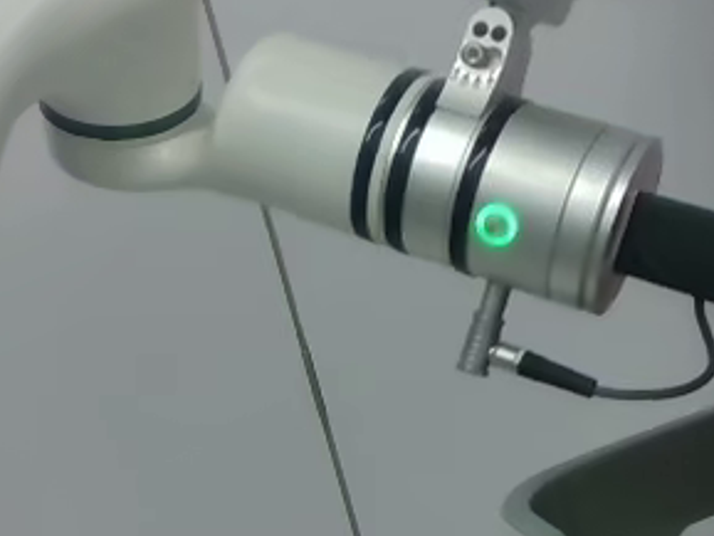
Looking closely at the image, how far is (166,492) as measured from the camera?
825 millimetres

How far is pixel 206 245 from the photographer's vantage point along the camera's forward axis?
0.81m

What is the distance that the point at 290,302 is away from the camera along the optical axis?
0.82m

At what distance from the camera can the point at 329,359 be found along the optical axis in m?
0.83

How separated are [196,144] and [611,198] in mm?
153

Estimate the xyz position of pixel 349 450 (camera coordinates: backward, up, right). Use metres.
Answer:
(-0.844, -0.104, -0.004)

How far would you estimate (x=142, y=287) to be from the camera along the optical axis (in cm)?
80.5

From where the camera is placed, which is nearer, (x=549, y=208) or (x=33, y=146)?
(x=549, y=208)

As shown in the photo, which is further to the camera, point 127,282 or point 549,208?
point 127,282

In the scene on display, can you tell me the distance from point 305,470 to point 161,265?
0.469ft

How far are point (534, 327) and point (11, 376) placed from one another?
11.61 inches

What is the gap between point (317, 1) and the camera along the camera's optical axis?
2.624 ft

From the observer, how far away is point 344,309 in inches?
32.74

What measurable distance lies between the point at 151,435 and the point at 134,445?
0.01m

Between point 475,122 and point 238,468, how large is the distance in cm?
37.8

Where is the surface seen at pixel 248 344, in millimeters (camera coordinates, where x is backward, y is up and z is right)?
(-823, -42, -60)

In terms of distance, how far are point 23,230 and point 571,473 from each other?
373 mm

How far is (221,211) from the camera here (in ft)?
2.65

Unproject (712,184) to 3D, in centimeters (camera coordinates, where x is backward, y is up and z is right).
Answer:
(-86.4, 4.7, 20.2)

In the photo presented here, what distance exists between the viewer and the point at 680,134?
85.5 cm
